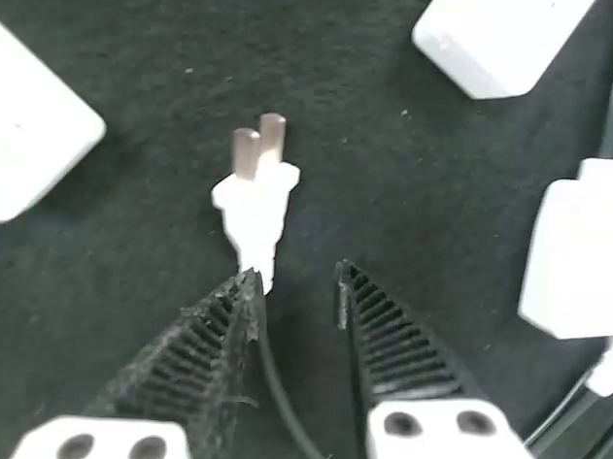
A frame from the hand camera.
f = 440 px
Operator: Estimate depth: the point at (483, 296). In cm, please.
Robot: Around 15.2 cm.
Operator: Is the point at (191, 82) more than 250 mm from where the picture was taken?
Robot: No.
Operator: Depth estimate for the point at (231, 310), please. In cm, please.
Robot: Around 11.3 cm.
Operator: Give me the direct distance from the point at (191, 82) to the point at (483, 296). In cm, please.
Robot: Roughly 11.5 cm in a straight line.
